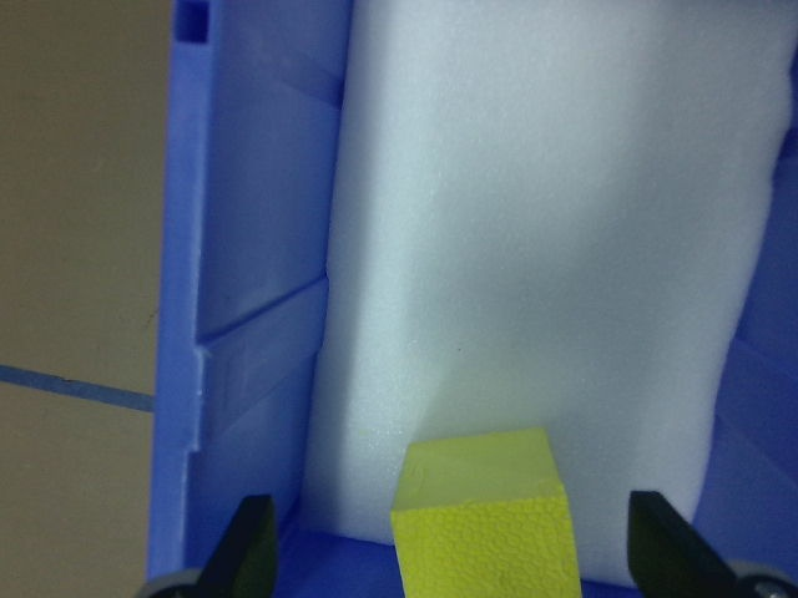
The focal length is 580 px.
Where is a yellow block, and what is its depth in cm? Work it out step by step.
Pixel: (480, 517)
Endpoints: (394, 531), (567, 511)
Size in the image = sqrt((567 - 394)^2 + (531 - 511)^2) = 174 px
True size: about 5.9 cm
Depth = focal length * true size / size in the image = 580 * 5.9 / 174 = 19.7 cm
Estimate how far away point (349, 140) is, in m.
0.23
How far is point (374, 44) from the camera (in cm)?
22.5
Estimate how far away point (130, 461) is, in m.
0.32
